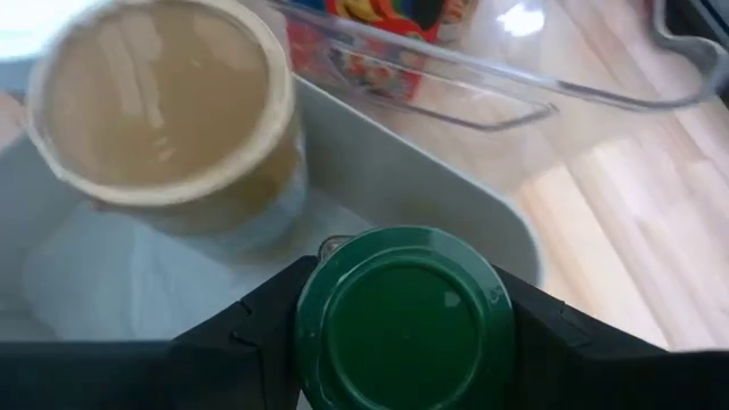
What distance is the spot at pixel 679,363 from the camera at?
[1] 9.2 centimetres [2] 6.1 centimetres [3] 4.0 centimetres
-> [3] 4.0 centimetres
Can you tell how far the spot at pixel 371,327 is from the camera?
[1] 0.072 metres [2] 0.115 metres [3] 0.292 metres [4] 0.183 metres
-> [1] 0.072 metres
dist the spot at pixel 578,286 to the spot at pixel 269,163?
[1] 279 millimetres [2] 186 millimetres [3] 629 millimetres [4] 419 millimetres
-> [2] 186 millimetres
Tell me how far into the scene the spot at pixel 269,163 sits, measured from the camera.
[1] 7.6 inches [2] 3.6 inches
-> [2] 3.6 inches
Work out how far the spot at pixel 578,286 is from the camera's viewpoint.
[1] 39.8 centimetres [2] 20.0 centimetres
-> [2] 20.0 centimetres
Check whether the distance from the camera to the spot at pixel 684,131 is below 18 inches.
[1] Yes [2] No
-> [1] Yes
